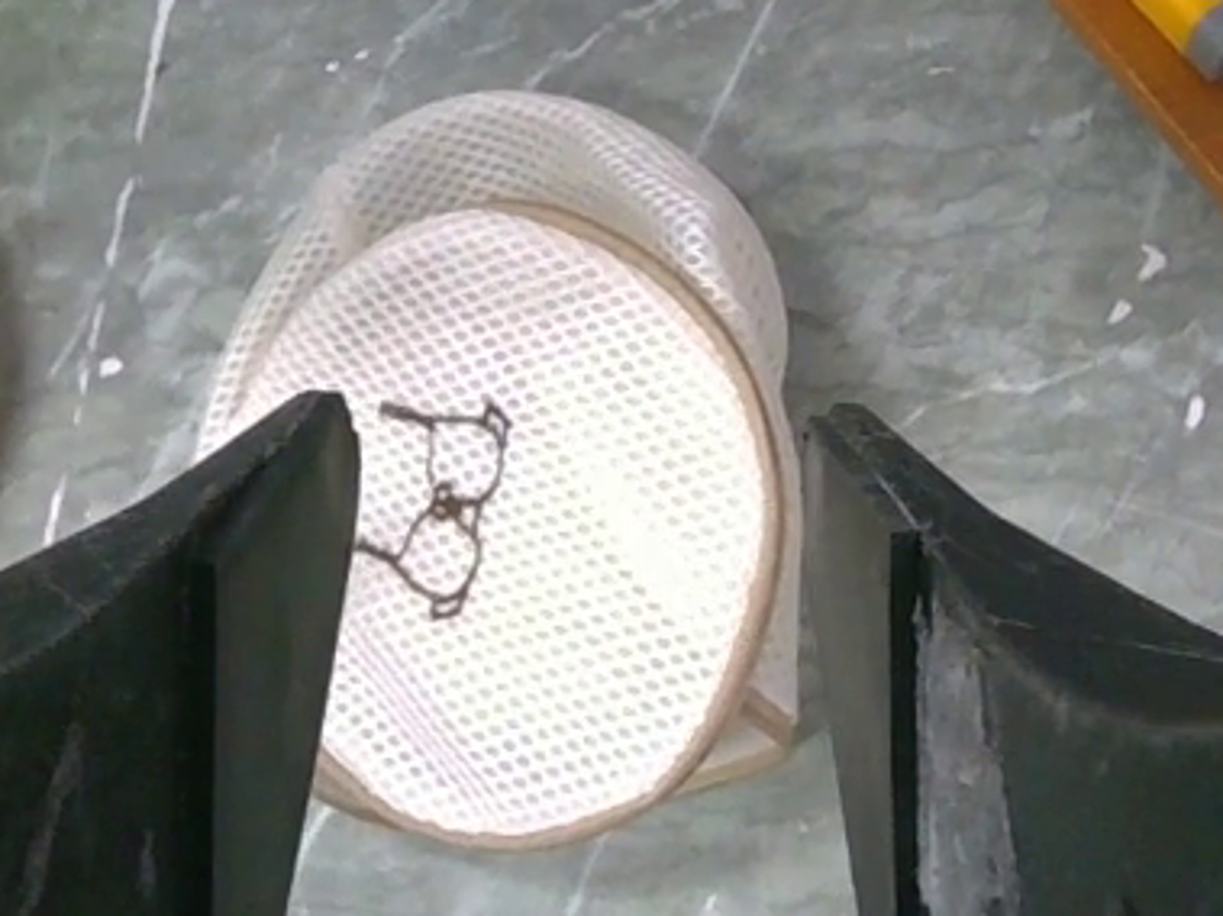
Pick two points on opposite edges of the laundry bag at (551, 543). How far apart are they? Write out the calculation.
Actual span ≈ 20.7 cm
Endpoints: (403, 116), (643, 808)
Span in the image = √((643 - 403)² + (808 - 116)²) = 732 px
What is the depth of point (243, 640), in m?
0.108
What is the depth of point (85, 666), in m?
0.082
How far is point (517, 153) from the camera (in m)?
0.395
